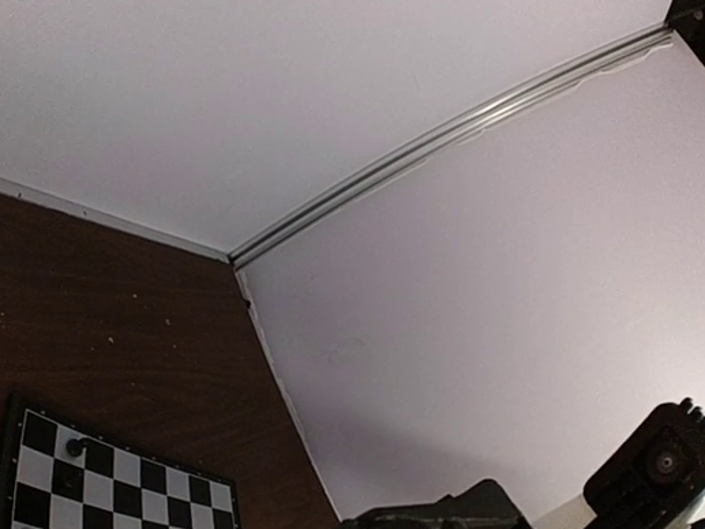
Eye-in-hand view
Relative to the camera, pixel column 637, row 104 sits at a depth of 26.8 inches.
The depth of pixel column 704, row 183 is 24.2 inches.
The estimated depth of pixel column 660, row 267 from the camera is 24.5 inches.
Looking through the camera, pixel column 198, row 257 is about 28.5 inches away.
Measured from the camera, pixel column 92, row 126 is 17.4 inches away.
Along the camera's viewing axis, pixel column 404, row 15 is 19.8 inches out.
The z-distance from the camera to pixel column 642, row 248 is 25.1 inches.
